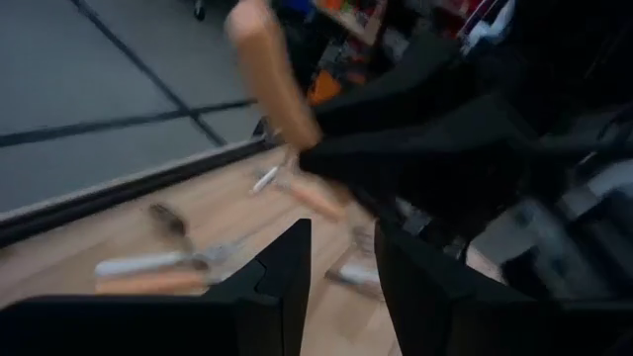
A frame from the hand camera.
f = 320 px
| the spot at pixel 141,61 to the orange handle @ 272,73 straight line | 2596 mm. |
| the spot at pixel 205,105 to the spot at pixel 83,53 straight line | 774 mm. |
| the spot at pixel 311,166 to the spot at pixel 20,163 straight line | 1680 mm. |
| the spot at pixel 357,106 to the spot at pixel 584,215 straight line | 94 mm. |
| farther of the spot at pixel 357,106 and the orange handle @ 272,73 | The spot at pixel 357,106. |
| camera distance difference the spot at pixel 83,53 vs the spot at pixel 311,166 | 1859 mm. |
